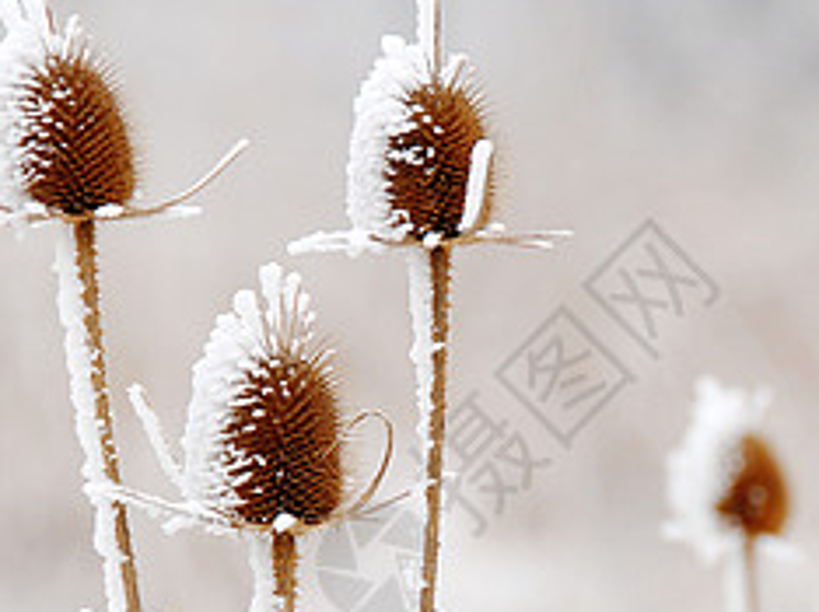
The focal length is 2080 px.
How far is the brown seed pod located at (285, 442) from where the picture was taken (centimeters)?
62.6
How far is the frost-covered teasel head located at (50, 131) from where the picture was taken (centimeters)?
61.1
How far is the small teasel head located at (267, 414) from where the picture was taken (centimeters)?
62.5
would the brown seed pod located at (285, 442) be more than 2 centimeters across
Yes
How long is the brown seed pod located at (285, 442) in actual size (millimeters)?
51
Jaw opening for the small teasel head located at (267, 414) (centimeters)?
4.7
